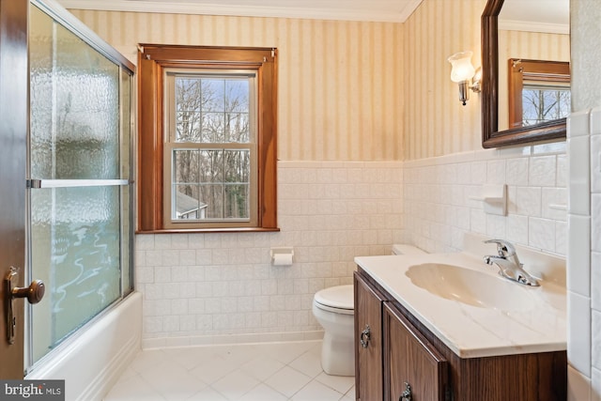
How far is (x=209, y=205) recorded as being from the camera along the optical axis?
7.68 feet

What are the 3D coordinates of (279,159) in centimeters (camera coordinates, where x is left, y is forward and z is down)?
(15, 229, -29)

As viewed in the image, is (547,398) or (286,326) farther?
(286,326)

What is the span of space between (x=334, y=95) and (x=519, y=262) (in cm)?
160

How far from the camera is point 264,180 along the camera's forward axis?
2.30 metres

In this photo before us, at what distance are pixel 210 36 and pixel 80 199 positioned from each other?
4.46 ft

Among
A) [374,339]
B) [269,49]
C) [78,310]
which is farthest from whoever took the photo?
[269,49]

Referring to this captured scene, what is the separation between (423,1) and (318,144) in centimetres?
111

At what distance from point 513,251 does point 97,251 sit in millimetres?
2060

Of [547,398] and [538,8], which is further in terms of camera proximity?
[538,8]

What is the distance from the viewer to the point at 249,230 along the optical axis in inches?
89.4

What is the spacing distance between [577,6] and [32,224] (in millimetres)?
1914

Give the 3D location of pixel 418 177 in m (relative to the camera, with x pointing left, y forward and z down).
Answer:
(-0.78, 2.14, -0.15)

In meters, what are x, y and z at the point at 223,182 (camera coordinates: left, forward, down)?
(0.55, 2.35, -0.13)

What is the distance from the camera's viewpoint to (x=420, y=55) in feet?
6.89

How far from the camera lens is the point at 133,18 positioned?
2.18m

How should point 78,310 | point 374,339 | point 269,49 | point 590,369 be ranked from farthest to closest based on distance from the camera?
point 269,49 > point 78,310 > point 374,339 > point 590,369

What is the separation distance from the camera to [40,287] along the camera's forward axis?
0.76 meters

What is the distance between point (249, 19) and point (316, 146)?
0.99 meters

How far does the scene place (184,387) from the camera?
1798 mm

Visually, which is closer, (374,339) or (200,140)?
(374,339)

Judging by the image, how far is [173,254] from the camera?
2242mm

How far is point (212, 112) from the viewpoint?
2330 millimetres
